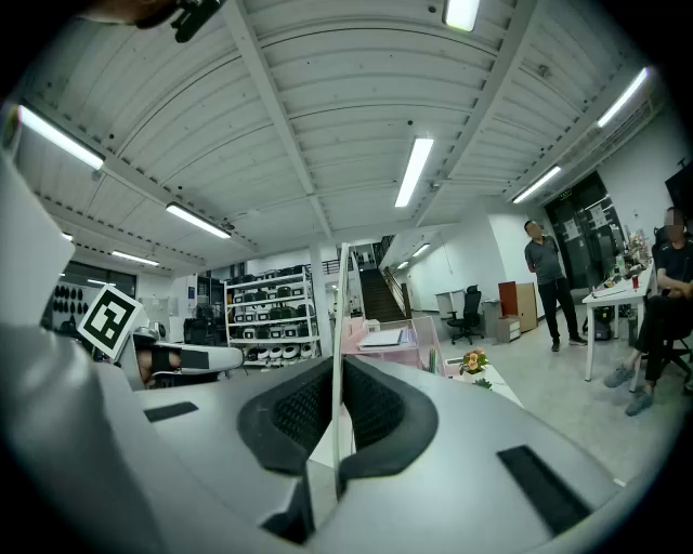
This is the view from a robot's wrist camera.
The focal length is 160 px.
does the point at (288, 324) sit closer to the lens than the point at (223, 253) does Yes.
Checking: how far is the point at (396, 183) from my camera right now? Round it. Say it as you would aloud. Eight feet.
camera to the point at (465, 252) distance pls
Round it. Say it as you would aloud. Eleven feet.
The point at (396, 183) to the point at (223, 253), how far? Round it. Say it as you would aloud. Fifteen feet.
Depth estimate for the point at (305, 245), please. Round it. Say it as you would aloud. Twelve feet.
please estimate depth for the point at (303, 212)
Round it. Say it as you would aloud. Nine feet.
